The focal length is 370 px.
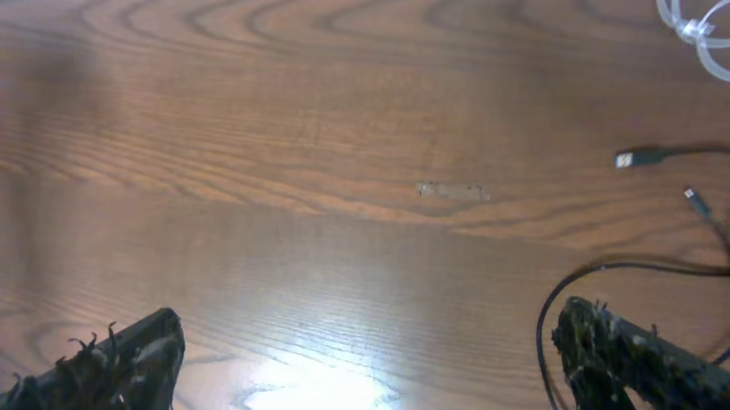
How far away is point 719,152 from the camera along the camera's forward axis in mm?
370

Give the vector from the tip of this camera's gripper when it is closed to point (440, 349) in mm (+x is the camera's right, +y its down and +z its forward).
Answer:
(84, 120, 297)

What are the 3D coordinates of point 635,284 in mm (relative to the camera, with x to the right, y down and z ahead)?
(274, 81, 367)

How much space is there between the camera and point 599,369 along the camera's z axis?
0.073 m

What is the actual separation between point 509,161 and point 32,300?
2.092 feet

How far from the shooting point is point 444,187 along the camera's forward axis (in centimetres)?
41.6

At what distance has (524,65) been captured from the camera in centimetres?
41.9

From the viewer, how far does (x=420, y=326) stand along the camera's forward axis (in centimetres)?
39.9

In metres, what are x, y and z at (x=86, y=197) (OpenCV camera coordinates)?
(-0.377, -0.008, 0.502)

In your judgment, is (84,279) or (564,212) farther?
(84,279)

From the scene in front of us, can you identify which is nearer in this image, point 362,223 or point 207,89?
point 362,223

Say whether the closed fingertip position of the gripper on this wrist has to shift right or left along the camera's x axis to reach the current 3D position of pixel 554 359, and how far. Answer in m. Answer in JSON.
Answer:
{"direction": "right", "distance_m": 0.047}

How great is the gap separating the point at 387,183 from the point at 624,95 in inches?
10.72

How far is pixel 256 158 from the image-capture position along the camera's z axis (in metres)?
0.463

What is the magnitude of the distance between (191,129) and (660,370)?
0.522 m

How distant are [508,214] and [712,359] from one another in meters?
0.225

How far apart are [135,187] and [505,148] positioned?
18.51 inches

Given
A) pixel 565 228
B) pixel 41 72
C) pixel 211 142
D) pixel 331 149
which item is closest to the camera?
pixel 565 228

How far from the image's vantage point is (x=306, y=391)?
0.411 m

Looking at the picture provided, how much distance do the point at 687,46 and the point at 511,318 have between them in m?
0.345

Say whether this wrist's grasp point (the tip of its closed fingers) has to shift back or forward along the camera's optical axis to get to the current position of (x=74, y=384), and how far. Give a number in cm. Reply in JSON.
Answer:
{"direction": "back", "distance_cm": 3.2}

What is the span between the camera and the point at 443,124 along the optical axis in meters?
0.426

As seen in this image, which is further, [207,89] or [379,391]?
[207,89]

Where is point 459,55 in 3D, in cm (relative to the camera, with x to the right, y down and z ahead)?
(11.5, -17.5, 43.5)

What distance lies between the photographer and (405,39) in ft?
1.477

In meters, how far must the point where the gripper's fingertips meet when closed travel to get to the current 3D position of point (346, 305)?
0.332

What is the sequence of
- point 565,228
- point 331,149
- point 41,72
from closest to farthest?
point 565,228 < point 331,149 < point 41,72
